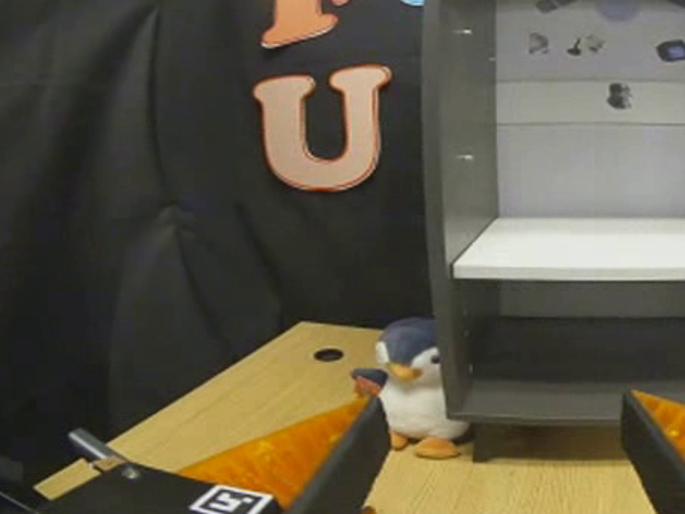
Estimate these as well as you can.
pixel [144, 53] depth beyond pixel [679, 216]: 33 cm.
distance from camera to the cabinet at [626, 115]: 54 cm.
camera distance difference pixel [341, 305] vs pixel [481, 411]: 51 cm.
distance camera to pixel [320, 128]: 88 cm.
